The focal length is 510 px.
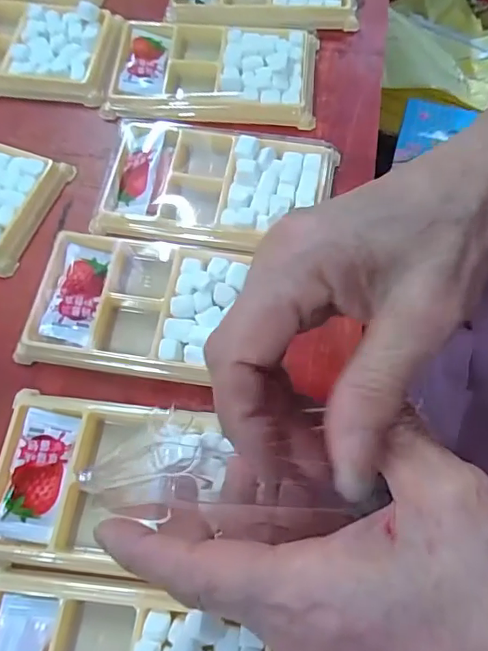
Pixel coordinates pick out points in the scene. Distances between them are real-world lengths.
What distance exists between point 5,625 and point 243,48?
0.349 metres

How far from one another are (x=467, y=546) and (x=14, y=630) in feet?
0.640

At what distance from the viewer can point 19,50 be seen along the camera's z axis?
1.147 ft

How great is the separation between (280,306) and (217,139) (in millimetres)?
206

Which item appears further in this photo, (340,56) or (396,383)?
(340,56)

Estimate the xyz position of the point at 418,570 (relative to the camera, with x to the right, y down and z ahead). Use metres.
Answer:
(0.049, 0.068, 0.139)

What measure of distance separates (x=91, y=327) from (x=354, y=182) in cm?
18.0

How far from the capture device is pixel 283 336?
150 millimetres

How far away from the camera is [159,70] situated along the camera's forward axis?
34.0 cm

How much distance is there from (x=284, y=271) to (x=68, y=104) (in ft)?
0.897

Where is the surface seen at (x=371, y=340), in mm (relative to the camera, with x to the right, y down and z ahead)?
(39, 5, 153)

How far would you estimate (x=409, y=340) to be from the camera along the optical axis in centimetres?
14.8

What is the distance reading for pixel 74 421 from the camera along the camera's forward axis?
10.42 inches

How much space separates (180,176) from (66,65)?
11.9cm

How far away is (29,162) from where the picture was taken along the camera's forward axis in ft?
1.039

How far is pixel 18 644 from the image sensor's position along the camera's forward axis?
0.226 meters

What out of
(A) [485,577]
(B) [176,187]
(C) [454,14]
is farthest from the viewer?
(C) [454,14]

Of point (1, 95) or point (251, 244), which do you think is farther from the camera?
point (1, 95)

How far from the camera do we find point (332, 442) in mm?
148

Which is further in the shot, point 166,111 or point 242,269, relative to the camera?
point 166,111

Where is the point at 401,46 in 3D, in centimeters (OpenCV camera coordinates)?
(24.3, -42.8, 76.3)

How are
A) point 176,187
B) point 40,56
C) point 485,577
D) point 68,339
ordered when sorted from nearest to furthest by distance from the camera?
point 485,577 < point 68,339 < point 176,187 < point 40,56

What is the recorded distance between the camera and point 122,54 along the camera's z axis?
340 mm
